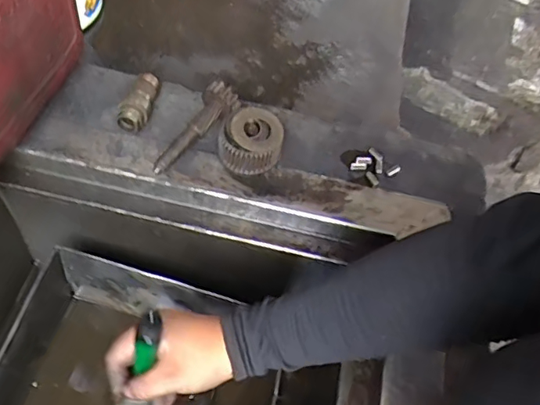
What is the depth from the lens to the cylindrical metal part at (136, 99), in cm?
55.5
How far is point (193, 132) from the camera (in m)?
0.524
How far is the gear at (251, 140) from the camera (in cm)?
53.2
